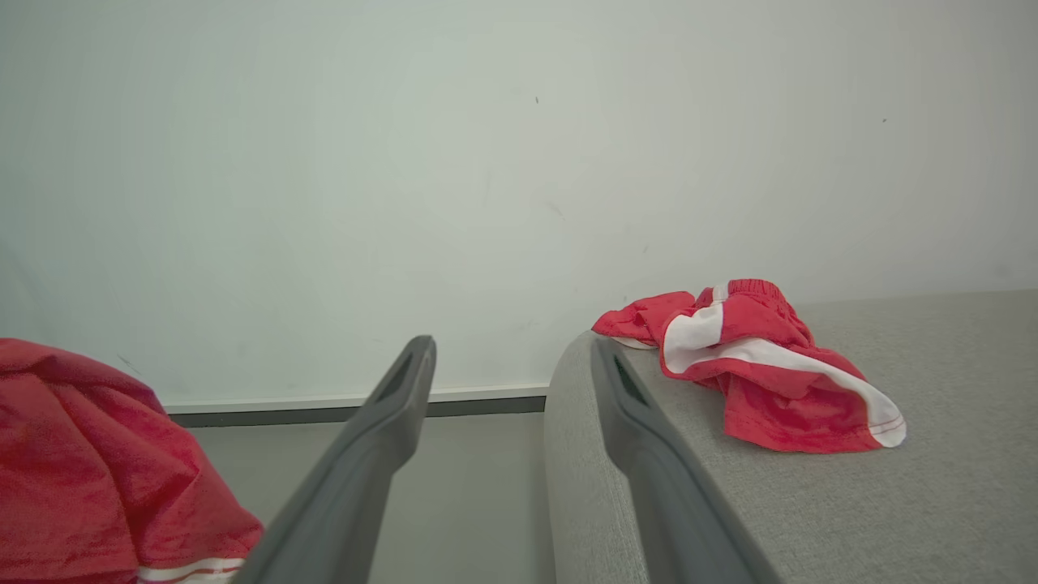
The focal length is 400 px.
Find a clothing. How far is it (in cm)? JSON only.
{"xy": [730, 335], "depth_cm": 27.7}
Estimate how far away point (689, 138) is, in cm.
61.7
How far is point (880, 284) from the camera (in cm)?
72.6
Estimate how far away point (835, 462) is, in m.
0.255
